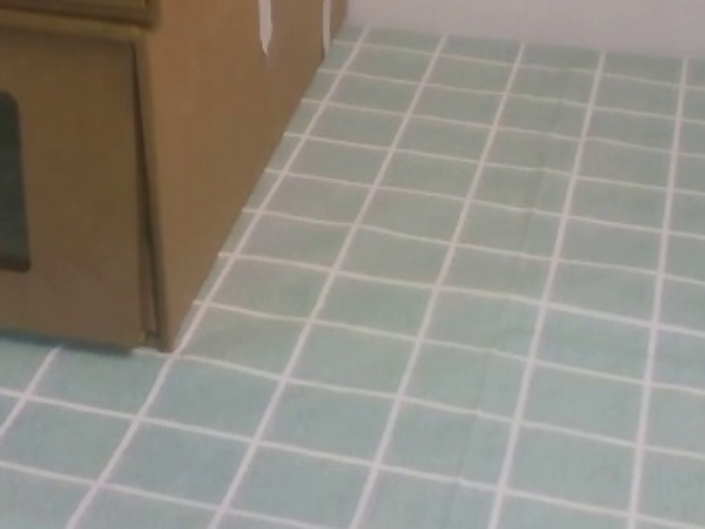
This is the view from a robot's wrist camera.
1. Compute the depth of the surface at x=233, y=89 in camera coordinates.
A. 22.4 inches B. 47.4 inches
A
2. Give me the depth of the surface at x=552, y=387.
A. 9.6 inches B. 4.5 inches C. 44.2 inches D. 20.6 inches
D
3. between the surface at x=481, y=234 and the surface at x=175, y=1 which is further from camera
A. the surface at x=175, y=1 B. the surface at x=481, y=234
B
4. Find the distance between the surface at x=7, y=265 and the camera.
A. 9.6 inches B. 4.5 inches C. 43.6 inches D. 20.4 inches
D
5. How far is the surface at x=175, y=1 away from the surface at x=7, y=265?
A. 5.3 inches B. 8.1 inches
A
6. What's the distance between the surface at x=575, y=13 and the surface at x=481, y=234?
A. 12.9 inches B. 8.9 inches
B
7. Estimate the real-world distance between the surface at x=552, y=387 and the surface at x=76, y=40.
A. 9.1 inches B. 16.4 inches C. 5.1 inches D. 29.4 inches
A
